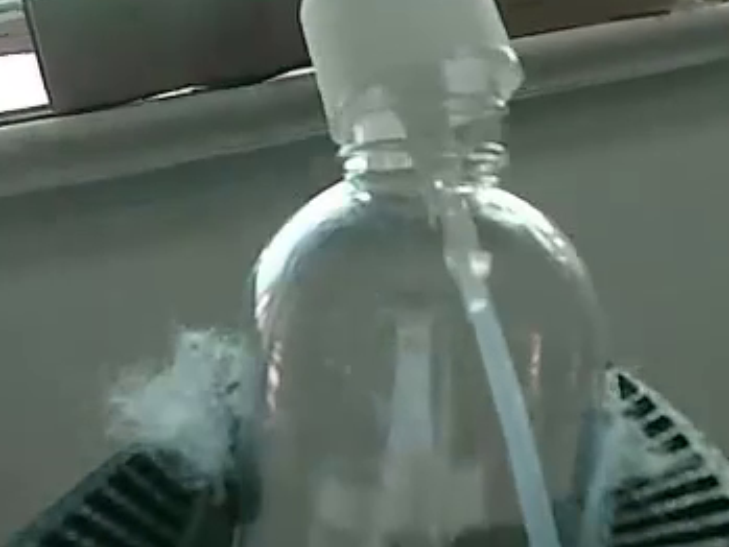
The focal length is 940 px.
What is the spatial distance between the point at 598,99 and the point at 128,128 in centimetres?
24.3

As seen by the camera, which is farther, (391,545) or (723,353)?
(723,353)

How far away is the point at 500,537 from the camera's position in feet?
0.359

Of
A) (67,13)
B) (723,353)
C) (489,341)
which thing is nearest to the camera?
(489,341)

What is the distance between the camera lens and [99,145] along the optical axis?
0.394 m

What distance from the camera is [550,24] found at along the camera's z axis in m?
0.517

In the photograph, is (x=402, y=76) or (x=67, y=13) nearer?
(x=402, y=76)

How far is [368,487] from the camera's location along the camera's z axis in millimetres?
113

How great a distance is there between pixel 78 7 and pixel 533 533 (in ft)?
1.136

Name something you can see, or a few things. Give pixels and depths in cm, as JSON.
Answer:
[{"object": "bottle", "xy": [414, 445], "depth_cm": 11.0}]

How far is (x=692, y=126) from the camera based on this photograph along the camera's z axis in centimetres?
51.5

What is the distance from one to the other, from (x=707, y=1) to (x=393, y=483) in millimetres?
497

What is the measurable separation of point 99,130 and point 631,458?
333 millimetres

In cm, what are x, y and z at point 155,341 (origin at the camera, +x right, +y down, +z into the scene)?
(-9.9, 3.2, 44.2)

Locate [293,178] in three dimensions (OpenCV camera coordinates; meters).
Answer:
(-0.034, -0.045, 0.447)

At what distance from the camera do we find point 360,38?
4.49 inches

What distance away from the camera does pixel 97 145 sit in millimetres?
394

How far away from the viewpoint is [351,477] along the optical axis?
0.372 feet
